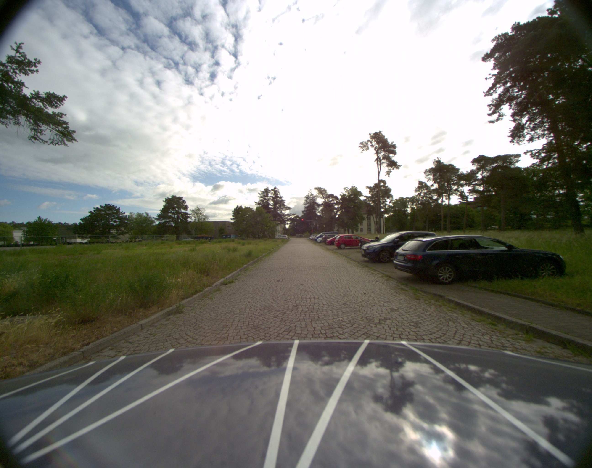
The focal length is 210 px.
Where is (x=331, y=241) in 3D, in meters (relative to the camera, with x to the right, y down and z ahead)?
(4.71, 0.72, 28.69)

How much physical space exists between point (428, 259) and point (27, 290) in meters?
10.4

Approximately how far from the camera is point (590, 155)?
16763 millimetres

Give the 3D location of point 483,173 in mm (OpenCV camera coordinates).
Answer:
(46977, -15750, 52400)

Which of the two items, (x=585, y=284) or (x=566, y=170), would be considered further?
(x=566, y=170)

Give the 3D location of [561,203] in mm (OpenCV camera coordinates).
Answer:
(23141, -2867, 18160)

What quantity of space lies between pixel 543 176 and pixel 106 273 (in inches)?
1251

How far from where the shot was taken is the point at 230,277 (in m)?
8.63

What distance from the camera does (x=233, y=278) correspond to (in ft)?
27.8

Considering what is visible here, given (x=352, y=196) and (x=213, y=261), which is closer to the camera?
(x=213, y=261)

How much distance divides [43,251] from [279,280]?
82.4 feet

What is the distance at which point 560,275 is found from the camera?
5.96 metres

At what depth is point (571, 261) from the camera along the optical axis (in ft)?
24.7

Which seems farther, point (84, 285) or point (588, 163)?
point (588, 163)

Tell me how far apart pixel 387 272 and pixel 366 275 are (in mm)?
1251

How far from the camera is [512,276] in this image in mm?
5950

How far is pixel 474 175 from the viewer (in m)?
54.4

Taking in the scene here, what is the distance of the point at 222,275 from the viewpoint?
865cm

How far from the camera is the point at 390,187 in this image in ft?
212

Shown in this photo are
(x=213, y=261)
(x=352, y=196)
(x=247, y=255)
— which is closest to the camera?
(x=213, y=261)

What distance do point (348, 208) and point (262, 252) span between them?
196 ft

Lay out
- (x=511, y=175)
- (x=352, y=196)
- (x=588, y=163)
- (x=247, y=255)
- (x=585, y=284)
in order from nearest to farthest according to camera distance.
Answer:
(x=585, y=284) → (x=247, y=255) → (x=588, y=163) → (x=511, y=175) → (x=352, y=196)

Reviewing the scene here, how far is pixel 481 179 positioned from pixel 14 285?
72041 millimetres
